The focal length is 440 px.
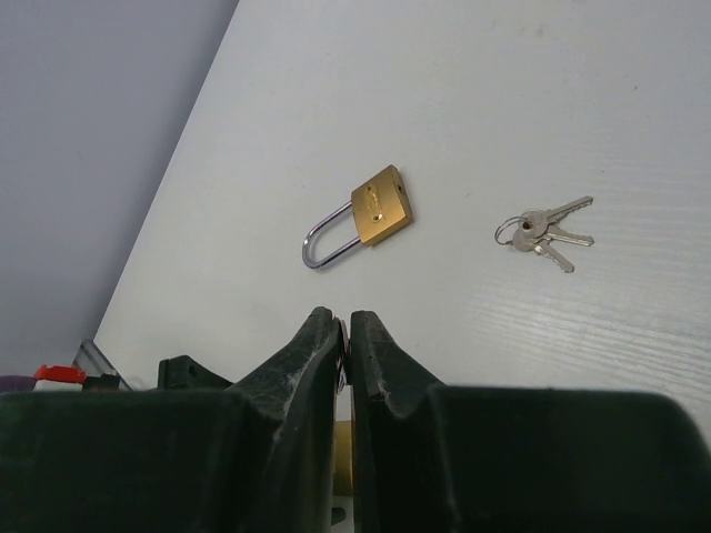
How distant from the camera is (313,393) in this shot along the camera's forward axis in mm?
76

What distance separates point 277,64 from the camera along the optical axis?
0.596m

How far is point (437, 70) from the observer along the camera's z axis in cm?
38.0

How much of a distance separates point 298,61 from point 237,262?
274mm

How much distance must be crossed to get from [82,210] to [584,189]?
737 mm

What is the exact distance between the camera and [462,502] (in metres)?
0.028

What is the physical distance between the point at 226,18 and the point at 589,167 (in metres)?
0.784

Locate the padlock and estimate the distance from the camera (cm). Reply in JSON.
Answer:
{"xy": [380, 207], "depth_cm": 34.8}

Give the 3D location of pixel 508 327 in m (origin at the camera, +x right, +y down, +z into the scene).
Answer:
(0.094, 0.038, 0.263)

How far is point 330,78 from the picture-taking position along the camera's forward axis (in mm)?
493

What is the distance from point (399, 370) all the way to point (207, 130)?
27.06 inches

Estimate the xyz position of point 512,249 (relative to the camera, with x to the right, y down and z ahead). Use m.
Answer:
(0.102, -0.009, 0.278)

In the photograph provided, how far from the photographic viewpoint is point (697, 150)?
0.743ft

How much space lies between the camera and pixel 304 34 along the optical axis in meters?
0.573

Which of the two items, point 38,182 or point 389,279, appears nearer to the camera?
point 389,279

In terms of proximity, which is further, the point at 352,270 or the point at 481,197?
the point at 352,270

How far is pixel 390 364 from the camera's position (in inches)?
3.59

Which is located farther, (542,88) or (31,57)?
(31,57)
